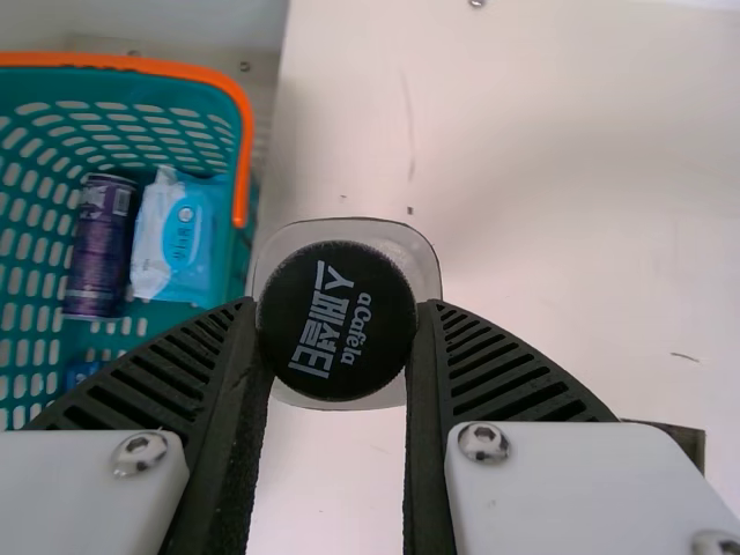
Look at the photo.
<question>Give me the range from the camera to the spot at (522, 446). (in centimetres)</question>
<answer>6.7 centimetres</answer>
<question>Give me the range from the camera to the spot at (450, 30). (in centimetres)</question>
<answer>40.8 centimetres</answer>
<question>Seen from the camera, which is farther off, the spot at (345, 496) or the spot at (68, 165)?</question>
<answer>The spot at (68, 165)</answer>
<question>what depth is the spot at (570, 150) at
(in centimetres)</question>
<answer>39.2 centimetres</answer>
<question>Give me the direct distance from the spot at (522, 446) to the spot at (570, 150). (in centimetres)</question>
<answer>38.3 centimetres</answer>
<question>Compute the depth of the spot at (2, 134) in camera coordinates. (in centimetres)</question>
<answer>39.3 centimetres</answer>
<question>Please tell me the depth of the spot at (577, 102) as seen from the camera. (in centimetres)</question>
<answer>39.9 centimetres</answer>
